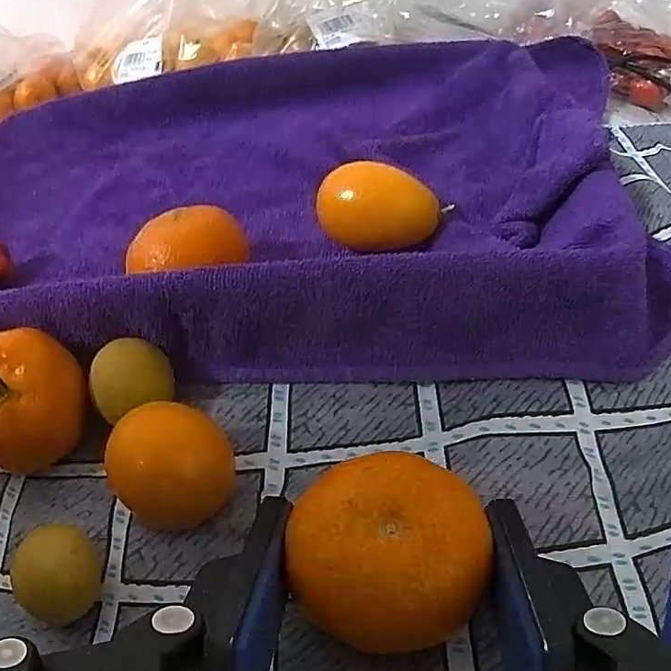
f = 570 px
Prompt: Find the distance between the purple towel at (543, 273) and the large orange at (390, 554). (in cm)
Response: 8.4 centimetres

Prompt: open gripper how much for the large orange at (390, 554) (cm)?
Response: 3.7 centimetres

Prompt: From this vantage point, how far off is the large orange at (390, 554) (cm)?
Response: 9.1 centimetres

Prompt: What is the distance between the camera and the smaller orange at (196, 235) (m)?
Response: 0.164 metres

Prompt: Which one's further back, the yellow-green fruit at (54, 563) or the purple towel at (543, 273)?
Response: the purple towel

